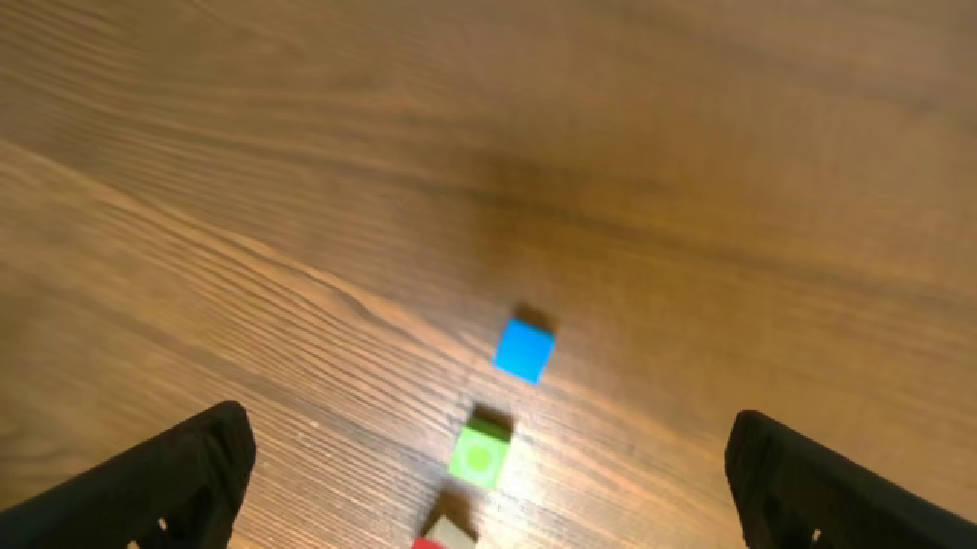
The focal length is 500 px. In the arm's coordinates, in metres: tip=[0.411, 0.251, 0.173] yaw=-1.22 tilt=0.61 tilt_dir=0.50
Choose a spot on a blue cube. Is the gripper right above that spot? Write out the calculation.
Blue cube: at (524, 349)
Where the gripper would land: (520, 371)
Gap right in the picture ≈ 0.002 m
Gap up in the picture ≈ 0.011 m
Picture right, in the arm's axes = (cos(yaw), sin(yaw)) = (cos(-1.22), sin(-1.22)) = (0.344, -0.939)
Picture up, in the arm's axes = (-sin(yaw), cos(yaw)) = (0.939, 0.344)
Move = gap right × picture right + gap up × picture up = 0.002 × (0.344, -0.939) + 0.011 × (0.939, 0.344) = (0.011, 0.002) m
Target = tip + move = (0.411, 0.251) + (0.011, 0.002) = (0.422, 0.253) m
Length of the move = √(0.011² + 0.002²) = 0.011 m
Lined up (within 0.02 m)? 0.011 < 0.02, so yes
